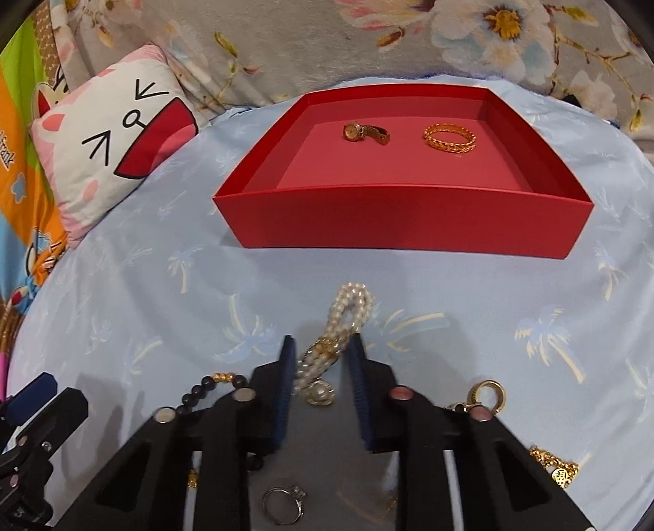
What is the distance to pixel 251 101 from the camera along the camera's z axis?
45.7 cm

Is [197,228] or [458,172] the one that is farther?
[197,228]

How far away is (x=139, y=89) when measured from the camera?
0.32 metres

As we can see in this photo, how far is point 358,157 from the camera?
0.807 feet

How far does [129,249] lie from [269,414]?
11.08 inches

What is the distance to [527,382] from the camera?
91 mm

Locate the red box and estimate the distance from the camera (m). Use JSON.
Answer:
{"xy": [403, 223], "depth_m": 0.142}

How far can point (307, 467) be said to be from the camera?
0.298ft

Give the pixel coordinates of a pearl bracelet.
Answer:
[343, 330]

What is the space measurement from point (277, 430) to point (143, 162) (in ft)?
1.62

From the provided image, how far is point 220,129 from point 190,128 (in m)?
0.10

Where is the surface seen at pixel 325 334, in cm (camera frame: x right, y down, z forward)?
(-0.1, 3.5, 13.1)

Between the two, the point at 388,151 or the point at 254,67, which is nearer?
the point at 388,151

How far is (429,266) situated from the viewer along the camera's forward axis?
148mm

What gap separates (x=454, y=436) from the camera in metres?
0.06

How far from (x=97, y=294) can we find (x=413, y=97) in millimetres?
434

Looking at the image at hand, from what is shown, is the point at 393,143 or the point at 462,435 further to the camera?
the point at 393,143

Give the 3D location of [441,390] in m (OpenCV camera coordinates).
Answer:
(0.052, 0.056, 0.102)

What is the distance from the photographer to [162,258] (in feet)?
0.70
